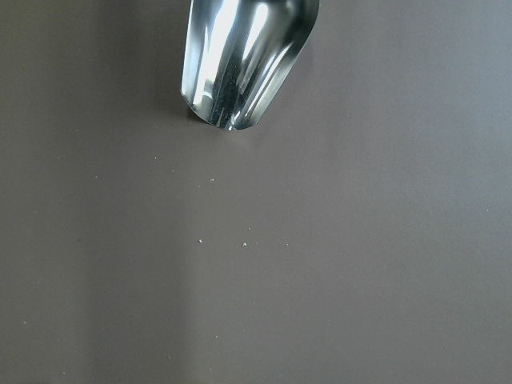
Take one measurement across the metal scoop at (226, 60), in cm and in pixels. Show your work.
Physical span ≈ 8.7 cm
Opposite edges: (183, 56), (293, 67)
Apparent span = √((293 − 183)² + (67 − 56)²) = 111 px
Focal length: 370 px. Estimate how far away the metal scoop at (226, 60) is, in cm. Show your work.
Depth = focal length × physical span / apparent span = 370 × 8.7 / 111 = 29.0 cm
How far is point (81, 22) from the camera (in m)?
0.32
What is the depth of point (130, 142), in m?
0.32
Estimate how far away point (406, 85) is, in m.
0.33
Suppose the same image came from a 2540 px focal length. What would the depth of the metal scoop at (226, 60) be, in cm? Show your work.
Depth = focal length × physical span / apparent span = 2540 × 8.7 / 111 = 199.1 cm
